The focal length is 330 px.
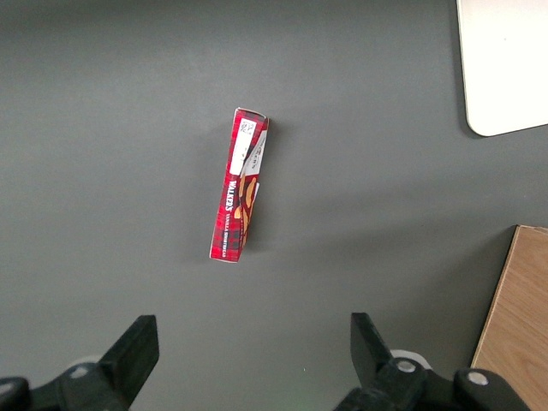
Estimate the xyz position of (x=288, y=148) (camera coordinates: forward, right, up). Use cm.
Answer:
(53.4, 1.9, 9.9)

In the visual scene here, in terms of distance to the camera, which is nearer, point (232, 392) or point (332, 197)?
point (332, 197)

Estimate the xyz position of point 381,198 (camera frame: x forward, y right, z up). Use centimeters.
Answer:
(55.0, 17.4, 2.0)

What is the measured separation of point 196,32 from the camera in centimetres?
49.5

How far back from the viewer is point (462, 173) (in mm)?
536

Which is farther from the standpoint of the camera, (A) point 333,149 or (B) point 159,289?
(B) point 159,289

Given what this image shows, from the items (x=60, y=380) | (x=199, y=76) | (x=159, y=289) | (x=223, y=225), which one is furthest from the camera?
(x=159, y=289)

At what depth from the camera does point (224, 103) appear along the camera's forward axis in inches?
20.43

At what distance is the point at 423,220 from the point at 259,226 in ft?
0.91

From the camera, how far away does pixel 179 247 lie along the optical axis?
578 millimetres

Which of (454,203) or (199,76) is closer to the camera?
(199,76)

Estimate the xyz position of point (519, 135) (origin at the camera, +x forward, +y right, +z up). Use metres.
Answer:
(0.520, 0.383, 0.117)

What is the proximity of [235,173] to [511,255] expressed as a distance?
475mm

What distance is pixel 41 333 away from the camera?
2.062ft

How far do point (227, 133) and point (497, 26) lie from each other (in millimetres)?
428

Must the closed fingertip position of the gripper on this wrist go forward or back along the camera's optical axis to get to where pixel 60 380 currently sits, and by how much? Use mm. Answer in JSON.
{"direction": "back", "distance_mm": 63}

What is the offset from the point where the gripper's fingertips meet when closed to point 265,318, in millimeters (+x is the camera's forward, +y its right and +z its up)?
(444, -9, -146)

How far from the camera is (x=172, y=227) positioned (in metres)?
0.57

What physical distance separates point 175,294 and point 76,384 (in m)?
0.53

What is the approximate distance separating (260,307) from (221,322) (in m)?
0.08

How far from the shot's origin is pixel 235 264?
0.58 metres

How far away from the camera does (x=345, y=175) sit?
1.778ft

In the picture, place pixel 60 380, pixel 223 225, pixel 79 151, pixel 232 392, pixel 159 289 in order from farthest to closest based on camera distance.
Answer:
pixel 232 392 → pixel 159 289 → pixel 79 151 → pixel 223 225 → pixel 60 380

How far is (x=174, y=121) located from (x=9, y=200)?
0.32 meters

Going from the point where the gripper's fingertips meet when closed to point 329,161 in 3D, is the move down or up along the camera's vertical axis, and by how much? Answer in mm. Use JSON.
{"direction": "up", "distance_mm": 131}

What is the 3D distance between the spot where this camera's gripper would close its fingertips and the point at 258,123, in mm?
317

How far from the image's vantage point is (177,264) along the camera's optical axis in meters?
0.59
